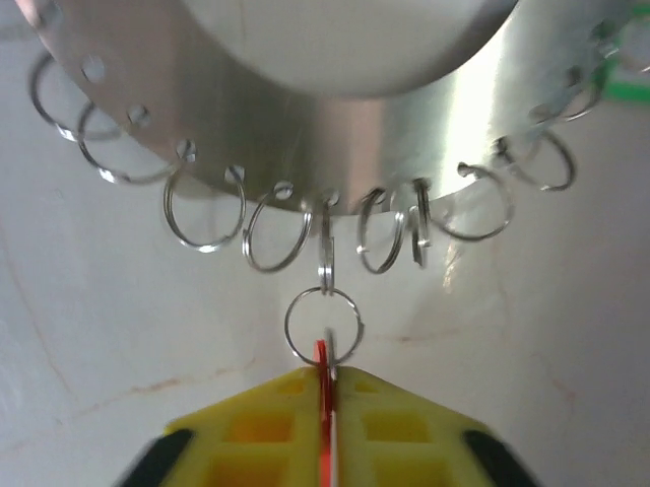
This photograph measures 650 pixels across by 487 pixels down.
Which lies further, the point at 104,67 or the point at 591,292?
the point at 591,292

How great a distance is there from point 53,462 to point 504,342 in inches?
5.82

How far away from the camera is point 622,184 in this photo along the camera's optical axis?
119 mm

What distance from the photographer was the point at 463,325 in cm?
12.8

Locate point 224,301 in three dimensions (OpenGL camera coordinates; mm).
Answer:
(-27, -16, -111)

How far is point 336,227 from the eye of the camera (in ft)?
0.357

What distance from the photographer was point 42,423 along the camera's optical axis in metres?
0.115

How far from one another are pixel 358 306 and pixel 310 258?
0.022 metres

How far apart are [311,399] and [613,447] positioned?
0.536 feet

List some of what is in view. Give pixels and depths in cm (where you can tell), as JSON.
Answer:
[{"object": "red-tagged key", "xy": [323, 380], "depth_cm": 8.2}, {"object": "keyring", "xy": [327, 249]}]

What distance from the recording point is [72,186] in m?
0.094

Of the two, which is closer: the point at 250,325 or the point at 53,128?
the point at 53,128

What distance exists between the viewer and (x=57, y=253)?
0.325ft

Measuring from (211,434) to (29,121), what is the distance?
0.259 feet

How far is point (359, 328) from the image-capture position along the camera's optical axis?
122 mm

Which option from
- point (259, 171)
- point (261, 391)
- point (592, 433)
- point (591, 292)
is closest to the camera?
point (261, 391)

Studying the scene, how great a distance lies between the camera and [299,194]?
10.4 centimetres

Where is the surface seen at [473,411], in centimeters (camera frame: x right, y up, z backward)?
(5.4, -6.1, -14.3)
